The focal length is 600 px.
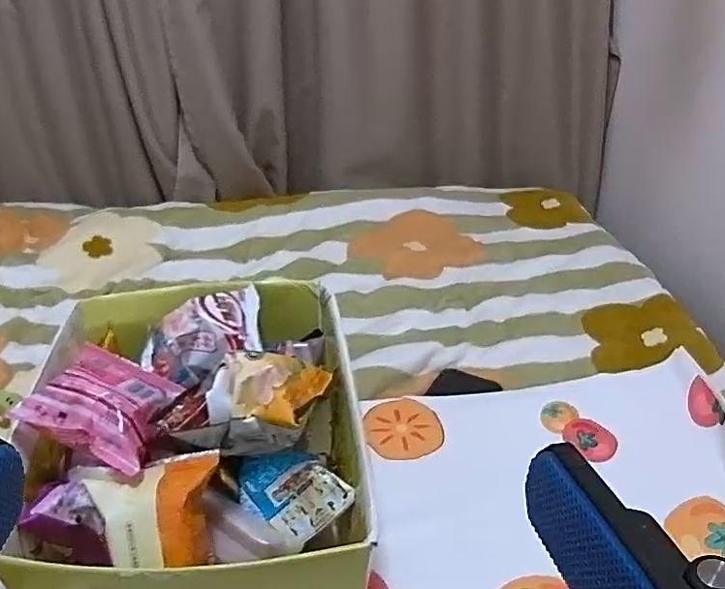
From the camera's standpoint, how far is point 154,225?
4.269 ft

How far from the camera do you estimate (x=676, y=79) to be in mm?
1209

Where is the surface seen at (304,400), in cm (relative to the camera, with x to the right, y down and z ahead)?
(-3.8, 7.2, 40.1)

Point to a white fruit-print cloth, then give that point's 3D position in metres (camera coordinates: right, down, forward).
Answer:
[472,555], at (0.096, 0.215, 0.457)

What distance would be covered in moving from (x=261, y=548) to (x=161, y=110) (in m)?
1.29

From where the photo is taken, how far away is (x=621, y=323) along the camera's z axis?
104.4cm

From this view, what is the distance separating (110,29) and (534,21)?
110.6cm

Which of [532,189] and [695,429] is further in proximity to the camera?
[532,189]

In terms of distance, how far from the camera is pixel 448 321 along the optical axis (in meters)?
1.08

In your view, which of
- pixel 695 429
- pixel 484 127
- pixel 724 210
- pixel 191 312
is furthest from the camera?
pixel 484 127

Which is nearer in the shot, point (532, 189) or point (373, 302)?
point (373, 302)

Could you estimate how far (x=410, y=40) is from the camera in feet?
4.71

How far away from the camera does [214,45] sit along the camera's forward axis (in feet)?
4.36

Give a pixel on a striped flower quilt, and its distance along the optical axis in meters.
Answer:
[374, 272], 1.207 meters

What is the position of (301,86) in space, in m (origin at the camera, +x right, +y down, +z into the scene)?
(-0.149, -0.541, 1.484)

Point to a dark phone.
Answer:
(461, 381)

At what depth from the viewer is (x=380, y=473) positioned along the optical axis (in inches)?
21.09

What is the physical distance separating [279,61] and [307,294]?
1.03 meters

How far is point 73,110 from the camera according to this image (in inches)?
55.25

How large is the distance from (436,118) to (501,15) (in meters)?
0.35
